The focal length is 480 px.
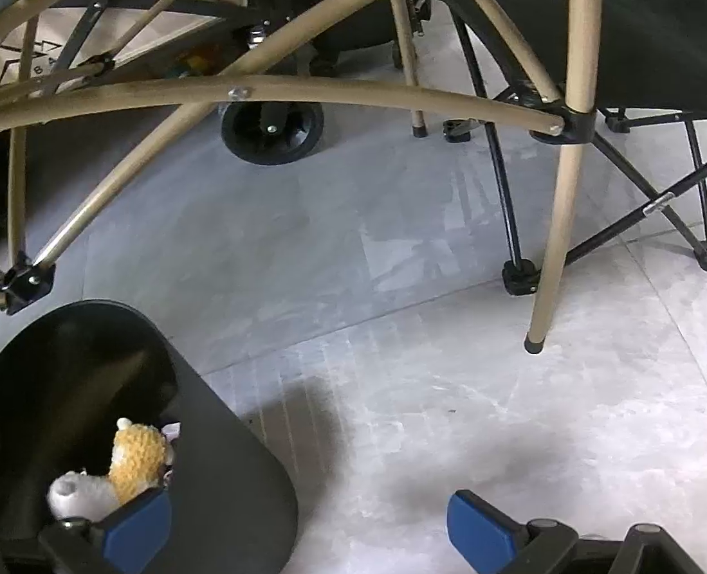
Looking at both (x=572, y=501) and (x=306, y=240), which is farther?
(x=306, y=240)

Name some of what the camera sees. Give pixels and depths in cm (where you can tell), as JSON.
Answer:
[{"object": "yellow toy", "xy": [139, 456], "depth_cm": 39.0}, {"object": "bin", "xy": [233, 472], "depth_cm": 29.9}, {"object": "black folding chair", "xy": [696, 48]}, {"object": "white toy", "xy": [78, 495], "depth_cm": 33.7}]

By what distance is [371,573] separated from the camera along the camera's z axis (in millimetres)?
412

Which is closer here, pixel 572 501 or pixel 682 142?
pixel 572 501

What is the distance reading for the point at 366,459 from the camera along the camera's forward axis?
485 millimetres

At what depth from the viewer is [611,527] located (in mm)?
395

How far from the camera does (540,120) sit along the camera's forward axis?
0.918 ft

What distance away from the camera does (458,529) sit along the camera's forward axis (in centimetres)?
11.5

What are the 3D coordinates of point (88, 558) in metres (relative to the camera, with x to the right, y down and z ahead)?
(-0.046, 0.045, 0.063)

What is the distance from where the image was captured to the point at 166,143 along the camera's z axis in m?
0.251

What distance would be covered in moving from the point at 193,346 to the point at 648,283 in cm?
61.8

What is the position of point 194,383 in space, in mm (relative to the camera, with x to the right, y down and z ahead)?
(-97, 57, 276)

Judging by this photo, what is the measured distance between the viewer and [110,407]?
409 millimetres

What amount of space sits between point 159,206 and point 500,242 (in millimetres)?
572

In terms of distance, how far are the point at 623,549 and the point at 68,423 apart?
443 mm

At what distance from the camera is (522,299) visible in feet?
1.878

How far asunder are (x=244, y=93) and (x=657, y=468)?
0.519m

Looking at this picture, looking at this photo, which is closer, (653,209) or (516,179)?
(653,209)
